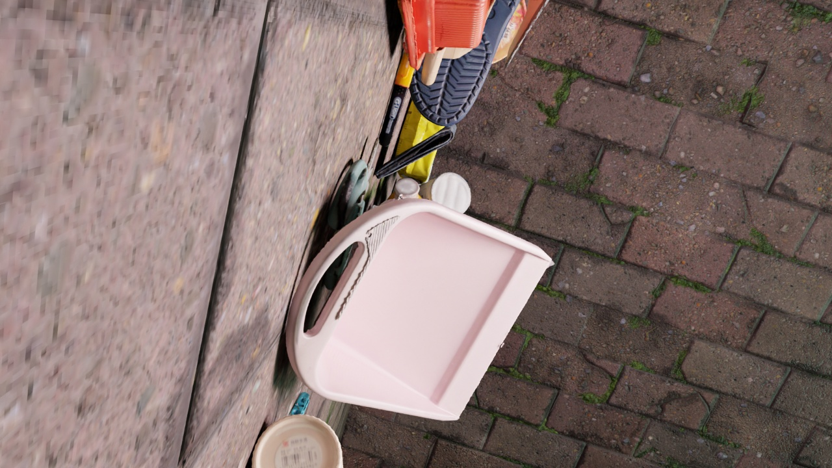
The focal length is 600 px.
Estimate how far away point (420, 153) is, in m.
0.814
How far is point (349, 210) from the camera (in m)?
0.587
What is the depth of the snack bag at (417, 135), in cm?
107.8
